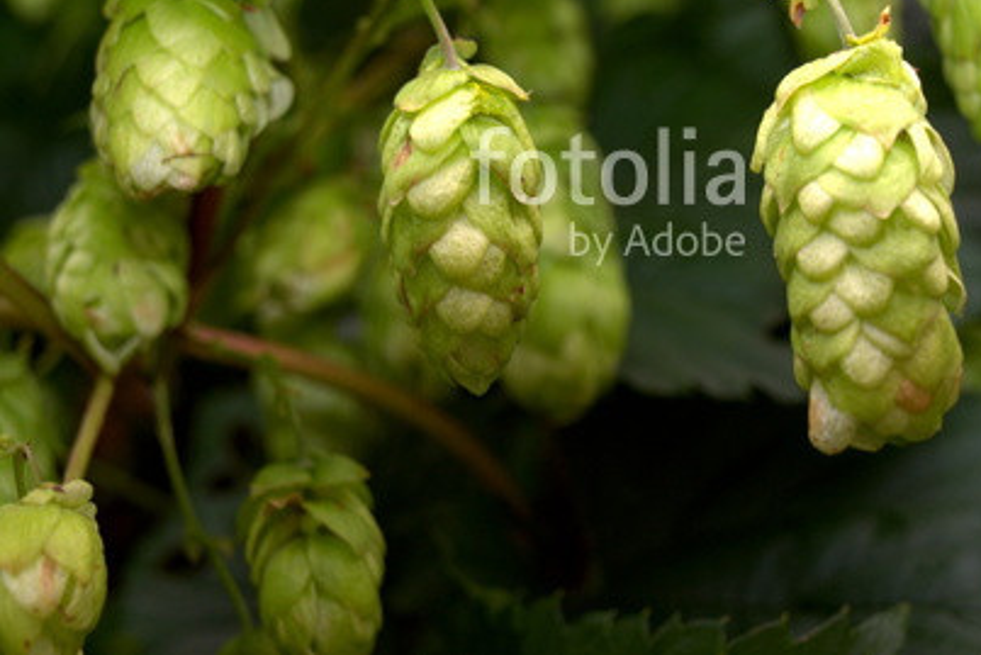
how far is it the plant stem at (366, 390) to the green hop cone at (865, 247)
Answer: Around 0.084 m
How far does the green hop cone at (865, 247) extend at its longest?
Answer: Around 0.039 m
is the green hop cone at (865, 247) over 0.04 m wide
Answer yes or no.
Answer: No
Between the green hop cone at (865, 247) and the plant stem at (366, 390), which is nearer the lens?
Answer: The green hop cone
